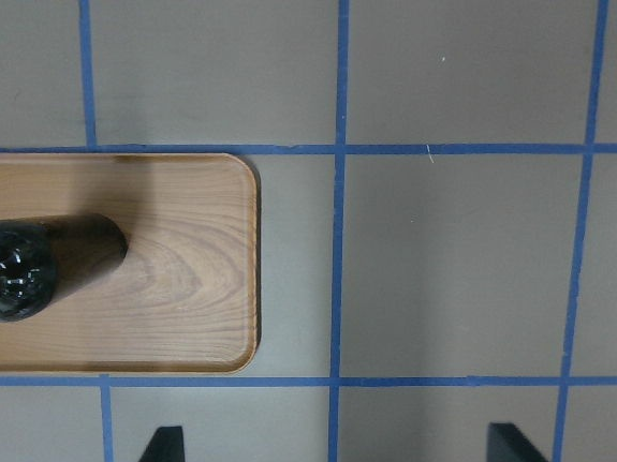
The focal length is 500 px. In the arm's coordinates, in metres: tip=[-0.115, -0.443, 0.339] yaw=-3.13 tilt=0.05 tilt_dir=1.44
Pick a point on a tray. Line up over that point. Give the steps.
Tray: at (177, 310)
Going straight down, the gripper lands at: (308, 263)
Gap right in the image ≈ -0.136 m
Gap up in the image ≈ -0.048 m
Image right, in the arm's axes = (cos(yaw), sin(yaw)) = (cos(-3.13), sin(-3.13)) = (-1.000, -0.012)
Image up, in the arm's axes = (-sin(yaw), cos(yaw)) = (0.012, -1.000)
Move = gap right × image right + gap up × image up = -0.136 × (-1.000, -0.012) + (-0.048) × (0.012, -1.000) = (0.135, 0.050) m
Goal = tip + move = (-0.115, -0.443) + (0.135, 0.050) = (0.020, -0.393) m
Length of the move = √(0.135² + 0.050²) = 0.144 m
Lined up before moving (within 0.02 m)? 0.144 ≥ 0.02, so no
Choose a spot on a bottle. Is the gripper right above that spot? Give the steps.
Bottle: at (13, 267)
Going straight down, the gripper lands at: (308, 263)
Gap right in the image ≈ -0.200 m
Gap up in the image ≈ 0.027 m
Image right, in the arm's axes = (cos(yaw), sin(yaw)) = (cos(-3.13), sin(-3.13)) = (-1.000, -0.012)
Image up, in the arm's axes = (-sin(yaw), cos(yaw)) = (0.012, -1.000)
Move = gap right × image right + gap up × image up = -0.200 × (-1.000, -0.012) + 0.027 × (0.012, -1.000) = (0.200, -0.025) m
Goal = tip + move = (-0.115, -0.443) + (0.200, -0.025) = (0.085, -0.468) m
Length of the move = √(0.200² + (-0.025)²) = 0.202 m
Lined up (within 0.02 m)? 0.202 ≥ 0.02, so no
